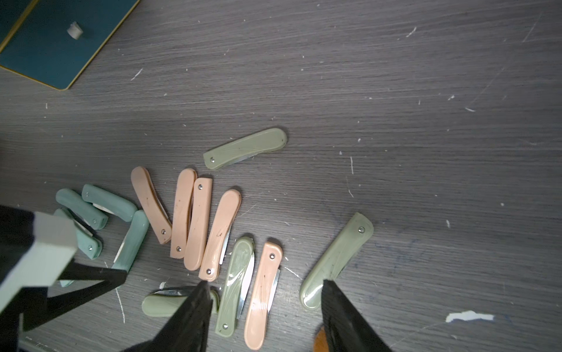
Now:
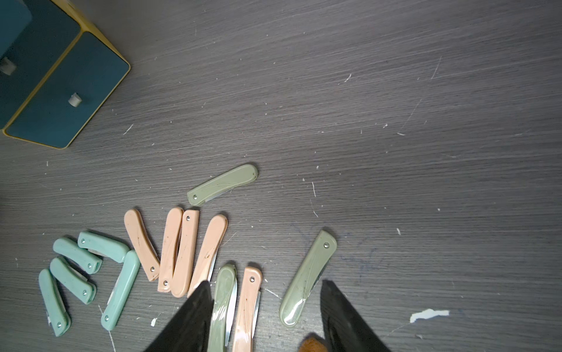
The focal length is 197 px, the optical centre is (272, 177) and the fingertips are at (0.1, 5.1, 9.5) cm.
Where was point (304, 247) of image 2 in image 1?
[334, 229]
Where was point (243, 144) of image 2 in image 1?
[272, 104]
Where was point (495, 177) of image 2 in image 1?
out of view
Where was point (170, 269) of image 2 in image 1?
[183, 235]
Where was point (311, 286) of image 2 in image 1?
[338, 271]
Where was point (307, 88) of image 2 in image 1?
[357, 41]
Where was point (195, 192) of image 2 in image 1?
[212, 154]
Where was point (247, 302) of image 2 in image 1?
[265, 279]
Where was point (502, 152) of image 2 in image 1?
out of view
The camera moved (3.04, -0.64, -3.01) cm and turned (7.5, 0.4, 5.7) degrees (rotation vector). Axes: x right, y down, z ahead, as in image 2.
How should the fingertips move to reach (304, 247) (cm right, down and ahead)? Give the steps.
In image 1: (334, 229)
Lens distortion: small
Without the rotation = (334, 229) rotated by (-7.5, -0.4, -5.7) degrees = (341, 251)
Parallax in x = 341 - 304 = 37 px
Pixels from centre = 341 - 272 = 69 px
Depth = (focal length · move right - pixels from centre · move ahead) / parallax = (197 · 3.04 - 69 · (-3.01)) / 37 = (598.88 - (-207.69)) / 37 = 806.57 / 37 = 21.8 cm
Right of the camera ≈ 3.7 cm
Down from the camera ≈ 7.3 cm
From the fingertips = (right, down, depth) - fingertips = (3.7, 7.3, 21.8) - (0.1, 5.1, 9.5) = (3.6, 2.2, 12.3) cm
Would the fingertips close on that exact spot? no
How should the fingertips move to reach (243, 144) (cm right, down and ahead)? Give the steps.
In image 1: (272, 104)
Lens distortion: small
Without the rotation = (272, 104) rotated by (-7.5, -0.4, -5.7) degrees = (265, 132)
Parallax in x = 265 - 243 = 22 px
Pixels from centre = 265 - 272 = -7 px
Depth = (focal length · move right - pixels from centre · move ahead) / parallax = (197 · 3.04 - (-7) · (-3.01)) / 22 = (598.88 - 21.07) / 22 = 577.81 / 22 = 26.3 cm
Right of the camera ≈ -3.8 cm
Down from the camera ≈ -4.1 cm
From the fingertips = (right, down, depth) - fingertips = (-3.8, -4.1, 26.3) - (0.1, 5.1, 9.5) = (-3.9, -9.2, 16.8) cm
Would the fingertips close on that exact spot? no
